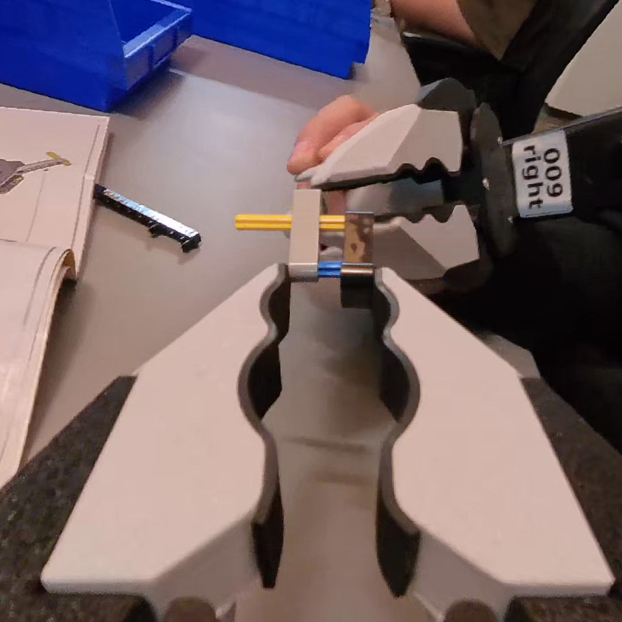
In terms of distance from the camera, does the spot at <40, 331> exceed the spot at <192, 169>? Write 1 for yes and 0 for no.
0
Okay, the spot at <38, 129> versus the spot at <135, 482>: which one's closer to the camera? Tell me briefly.
Closer: the spot at <135, 482>
distance from camera to the spot at <533, 466>? (Unit: cm) Tell me briefly.
About 7.7 centimeters.
From the viewpoint of this shot, is the spot at <414, 62> under 200 centimeters away? Write 1 for yes and 0 for no.
1
Estimate the distance from the camera to the spot at <492, 385>. (Unit: cm) Tell me briefly.
I'd estimate 9.3 centimeters.
